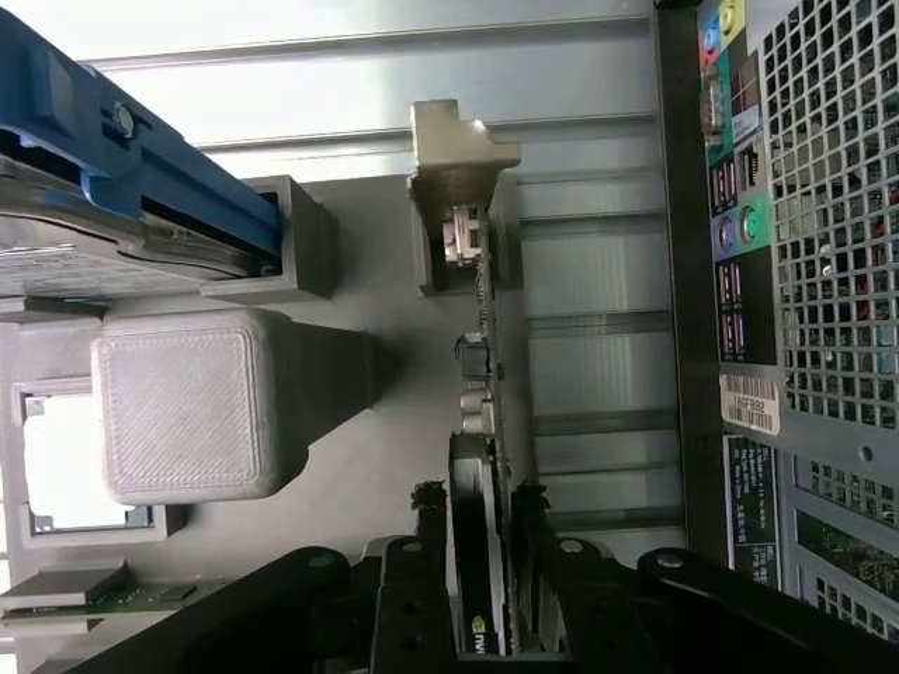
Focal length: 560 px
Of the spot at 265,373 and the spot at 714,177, the spot at 265,373 is higher.
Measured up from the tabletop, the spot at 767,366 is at 44mm.
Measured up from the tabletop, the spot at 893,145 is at 100mm.
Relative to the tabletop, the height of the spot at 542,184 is 0mm.
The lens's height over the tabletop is 221mm.
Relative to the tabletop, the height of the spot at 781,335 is 53mm.
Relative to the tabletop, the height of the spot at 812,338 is 68mm.
